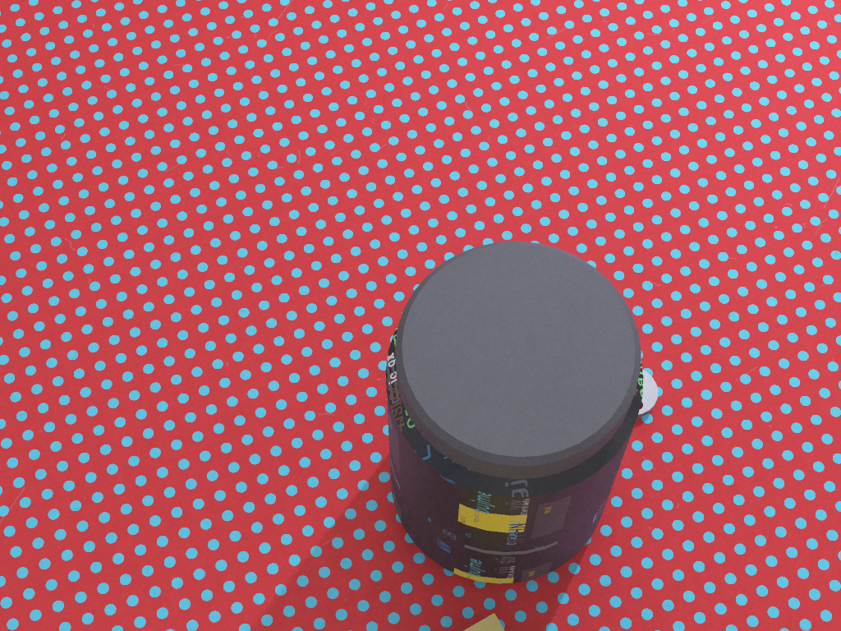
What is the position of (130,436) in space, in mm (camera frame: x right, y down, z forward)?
(-106, 44, 543)

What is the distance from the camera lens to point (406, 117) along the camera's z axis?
1.976ft

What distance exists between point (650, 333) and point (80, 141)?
0.240 m

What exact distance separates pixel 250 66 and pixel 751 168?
8.20 inches

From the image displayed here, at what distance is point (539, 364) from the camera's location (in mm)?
425

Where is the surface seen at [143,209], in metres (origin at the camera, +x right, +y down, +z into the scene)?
(-0.109, -0.042, 0.584)

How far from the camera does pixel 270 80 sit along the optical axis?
61.0cm

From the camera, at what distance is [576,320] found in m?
0.431

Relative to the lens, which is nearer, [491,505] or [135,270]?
[491,505]

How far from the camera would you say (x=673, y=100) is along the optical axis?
60.6cm

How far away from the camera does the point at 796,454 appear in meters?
0.540

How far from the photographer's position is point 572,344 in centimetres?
42.7

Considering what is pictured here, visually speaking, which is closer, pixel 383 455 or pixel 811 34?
pixel 383 455

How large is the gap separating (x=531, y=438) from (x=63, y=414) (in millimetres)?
209

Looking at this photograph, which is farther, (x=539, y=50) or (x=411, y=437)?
(x=539, y=50)

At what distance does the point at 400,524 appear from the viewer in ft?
1.735
